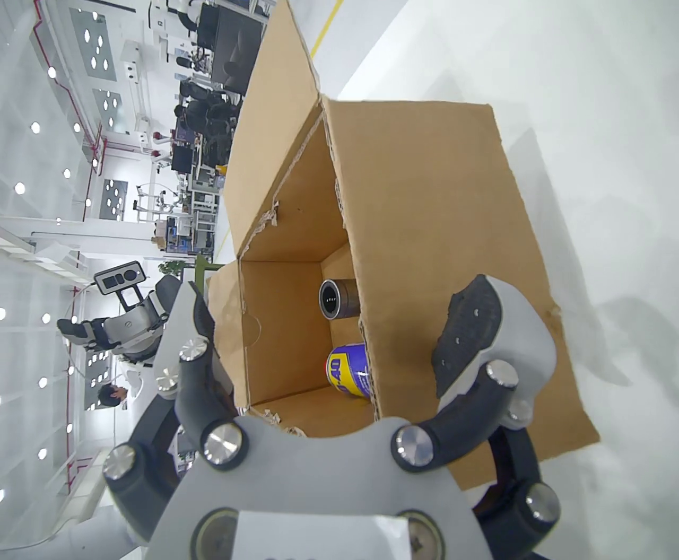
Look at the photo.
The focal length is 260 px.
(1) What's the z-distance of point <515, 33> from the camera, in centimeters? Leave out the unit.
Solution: 19.6
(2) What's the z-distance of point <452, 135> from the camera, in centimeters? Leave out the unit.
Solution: 16.4
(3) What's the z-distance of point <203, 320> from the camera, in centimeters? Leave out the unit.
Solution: 9.8
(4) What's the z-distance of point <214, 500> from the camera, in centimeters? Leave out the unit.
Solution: 4.7
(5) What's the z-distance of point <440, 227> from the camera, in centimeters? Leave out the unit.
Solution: 15.0
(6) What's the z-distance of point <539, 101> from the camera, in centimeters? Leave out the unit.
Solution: 18.6
